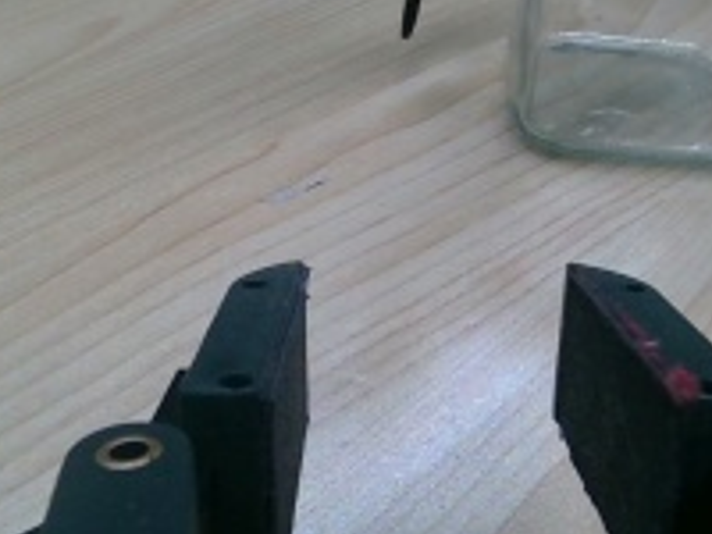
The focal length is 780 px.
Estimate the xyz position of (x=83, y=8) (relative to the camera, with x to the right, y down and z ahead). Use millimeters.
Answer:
(-96, -91, 273)

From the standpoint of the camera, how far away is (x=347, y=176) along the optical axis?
0.208m

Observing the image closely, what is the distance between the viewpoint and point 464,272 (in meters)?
0.183

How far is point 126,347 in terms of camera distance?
166 mm

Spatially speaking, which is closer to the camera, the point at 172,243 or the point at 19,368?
the point at 19,368

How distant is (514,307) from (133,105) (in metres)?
0.130

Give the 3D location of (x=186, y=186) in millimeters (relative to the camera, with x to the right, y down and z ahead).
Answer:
(-45, -21, 204)

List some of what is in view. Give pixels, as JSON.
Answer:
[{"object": "clear square glass jar", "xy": [681, 26]}]

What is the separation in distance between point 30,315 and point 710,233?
0.537 feet

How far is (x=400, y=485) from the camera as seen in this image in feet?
0.469

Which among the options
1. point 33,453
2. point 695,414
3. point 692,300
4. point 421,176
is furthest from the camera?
point 421,176

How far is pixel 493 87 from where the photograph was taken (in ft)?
0.785

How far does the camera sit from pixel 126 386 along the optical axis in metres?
0.159

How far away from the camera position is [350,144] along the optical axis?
218 mm

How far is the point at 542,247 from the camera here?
0.619 feet

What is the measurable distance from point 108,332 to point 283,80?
107 mm

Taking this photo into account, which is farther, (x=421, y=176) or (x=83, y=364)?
(x=421, y=176)

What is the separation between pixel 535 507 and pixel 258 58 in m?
0.169
